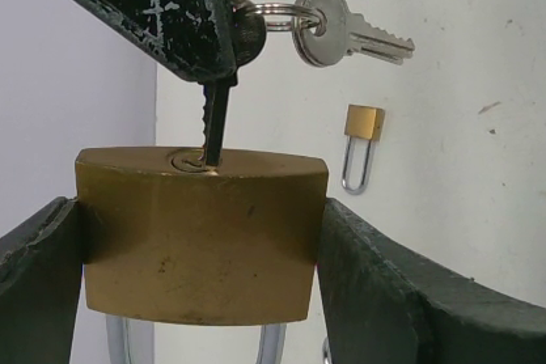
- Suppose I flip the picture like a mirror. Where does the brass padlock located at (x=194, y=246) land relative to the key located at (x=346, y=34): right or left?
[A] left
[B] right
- B
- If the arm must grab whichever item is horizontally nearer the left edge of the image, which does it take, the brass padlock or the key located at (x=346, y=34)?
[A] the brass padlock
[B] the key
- A
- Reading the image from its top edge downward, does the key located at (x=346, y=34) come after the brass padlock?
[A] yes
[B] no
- B
